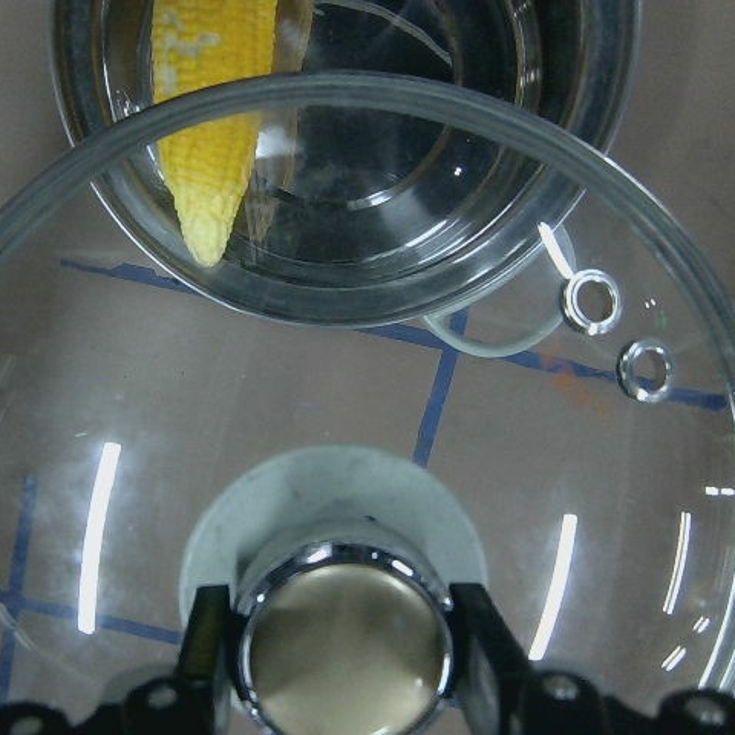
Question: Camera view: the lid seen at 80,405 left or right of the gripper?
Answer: left

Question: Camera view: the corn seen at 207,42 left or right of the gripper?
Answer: left

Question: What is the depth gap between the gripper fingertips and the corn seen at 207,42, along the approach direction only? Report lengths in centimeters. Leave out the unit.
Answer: 19.2

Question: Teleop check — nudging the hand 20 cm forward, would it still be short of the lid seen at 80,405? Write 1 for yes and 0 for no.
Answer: 1

